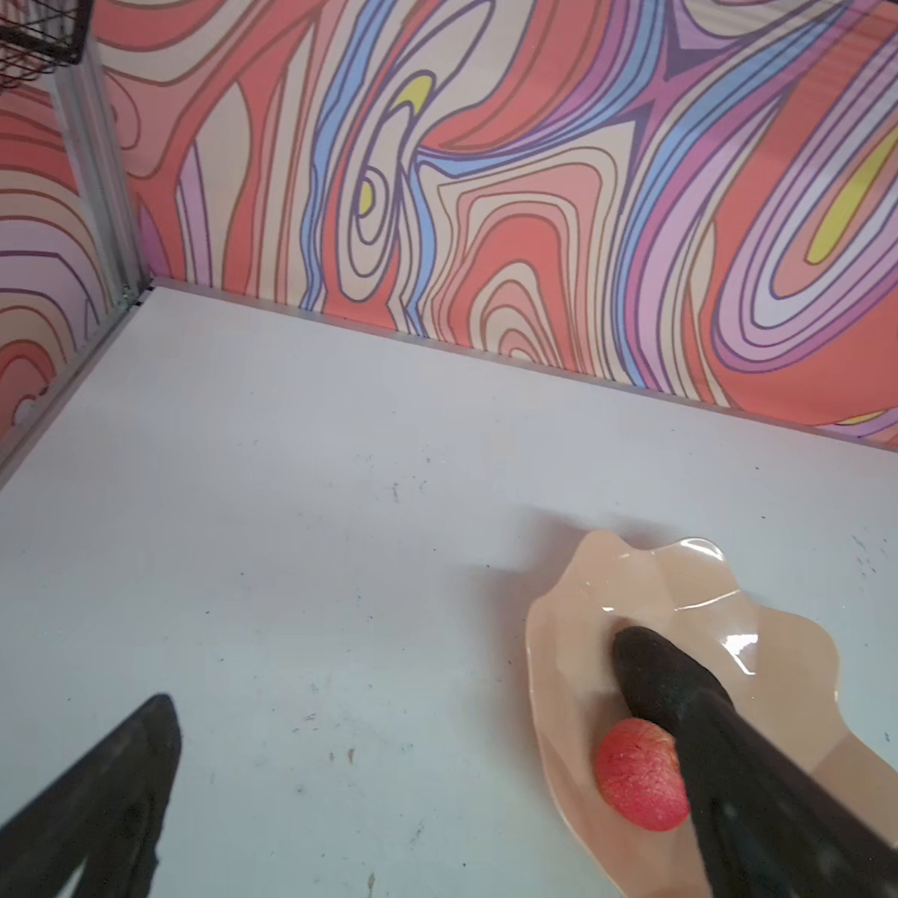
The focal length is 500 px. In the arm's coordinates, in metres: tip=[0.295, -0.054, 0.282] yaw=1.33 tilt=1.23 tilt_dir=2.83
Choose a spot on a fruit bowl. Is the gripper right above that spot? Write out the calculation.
Fruit bowl: at (672, 590)
Going straight down, the gripper lands at: (321, 884)
Gap right in the picture ~ 0.259 m
Gap up in the picture ~ 0.171 m
Picture right, in the arm's axes = (cos(yaw), sin(yaw)) = (cos(1.33), sin(1.33)) = (0.238, 0.971)
Picture up, in the arm's axes = (-sin(yaw), cos(yaw)) = (-0.971, 0.238)
Move = gap right * picture right + gap up * picture up = 0.259 * (0.238, 0.971) + 0.171 * (-0.971, 0.238) = (-0.104, 0.292) m
New position = tip + move = (0.295, -0.054) + (-0.104, 0.292) = (0.191, 0.238) m
Distance to move = sqrt((-0.104)**2 + 0.292**2) = 0.310 m
Lined up (within 0.02 m)? 0.310 >= 0.02, so no
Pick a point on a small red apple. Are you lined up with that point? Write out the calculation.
Small red apple: at (637, 765)
Going straight down, the gripper lands at: (321, 884)
Gap right in the picture ~ 0.185 m
Gap up in the picture ~ 0.049 m
Picture right, in the arm's axes = (cos(yaw), sin(yaw)) = (cos(1.33), sin(1.33)) = (0.238, 0.971)
Picture up, in the arm's axes = (-sin(yaw), cos(yaw)) = (-0.971, 0.238)
Move = gap right * picture right + gap up * picture up = 0.185 * (0.238, 0.971) + 0.049 * (-0.971, 0.238) = (-0.004, 0.191) m
New position = tip + move = (0.295, -0.054) + (-0.004, 0.191) = (0.291, 0.137) m
Distance to move = sqrt((-0.004)**2 + 0.191**2) = 0.191 m
Lined up (within 0.02 m)? 0.191 >= 0.02, so no
